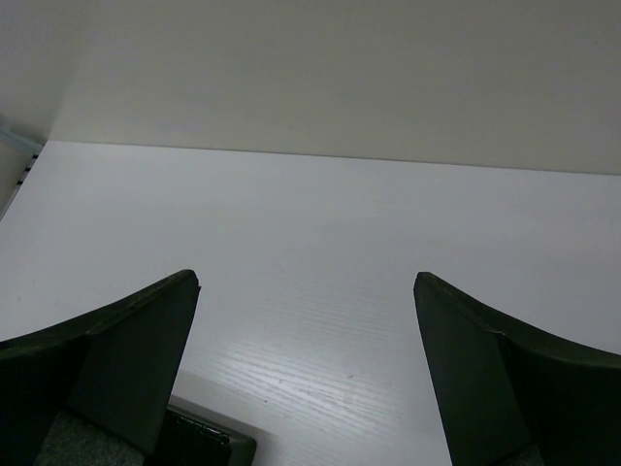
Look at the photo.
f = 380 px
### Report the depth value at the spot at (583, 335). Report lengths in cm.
It's about 31.8 centimetres away.

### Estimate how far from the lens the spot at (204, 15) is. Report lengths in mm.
It's roughly 310 millimetres from the lens.

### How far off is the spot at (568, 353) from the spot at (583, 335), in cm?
approx 31.2 centimetres

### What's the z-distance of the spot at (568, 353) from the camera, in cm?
It's roughly 7.0 centimetres from the lens.

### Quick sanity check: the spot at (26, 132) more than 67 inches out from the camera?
No

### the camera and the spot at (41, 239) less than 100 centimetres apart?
Yes

